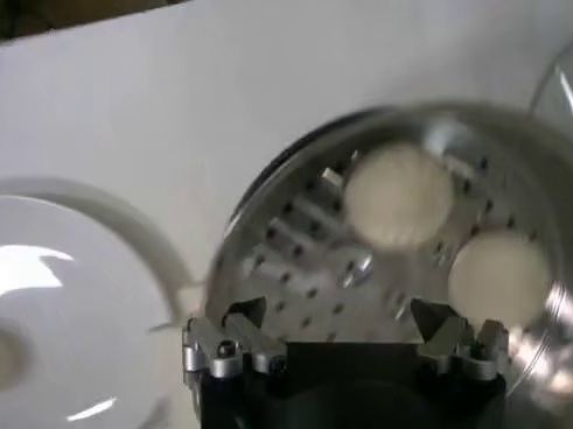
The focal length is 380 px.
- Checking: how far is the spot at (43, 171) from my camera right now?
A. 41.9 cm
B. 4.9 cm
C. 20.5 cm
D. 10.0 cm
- A
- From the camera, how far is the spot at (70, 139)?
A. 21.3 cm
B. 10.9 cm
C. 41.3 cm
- C
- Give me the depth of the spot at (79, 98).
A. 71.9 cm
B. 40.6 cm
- B
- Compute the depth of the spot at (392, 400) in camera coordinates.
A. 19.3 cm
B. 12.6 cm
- B
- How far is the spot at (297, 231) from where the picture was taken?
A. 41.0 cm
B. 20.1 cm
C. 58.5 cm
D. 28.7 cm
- D
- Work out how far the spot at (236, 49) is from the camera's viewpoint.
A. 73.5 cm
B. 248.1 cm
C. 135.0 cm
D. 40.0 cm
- D
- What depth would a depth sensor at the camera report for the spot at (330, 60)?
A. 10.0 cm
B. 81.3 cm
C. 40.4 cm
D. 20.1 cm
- C
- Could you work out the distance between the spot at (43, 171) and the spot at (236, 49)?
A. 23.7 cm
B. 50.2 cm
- A
